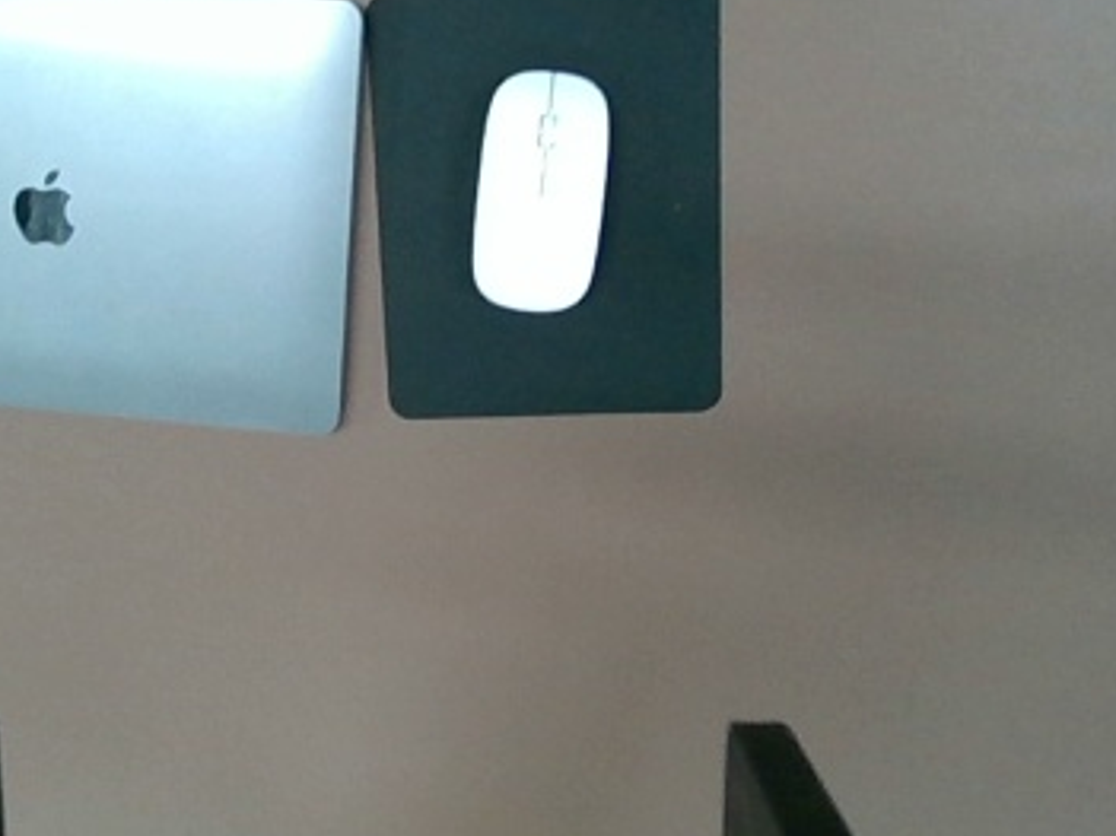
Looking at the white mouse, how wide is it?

Around 5.9cm.

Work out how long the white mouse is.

Around 11.3cm.

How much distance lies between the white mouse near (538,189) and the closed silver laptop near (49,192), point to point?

Around 23.7cm.

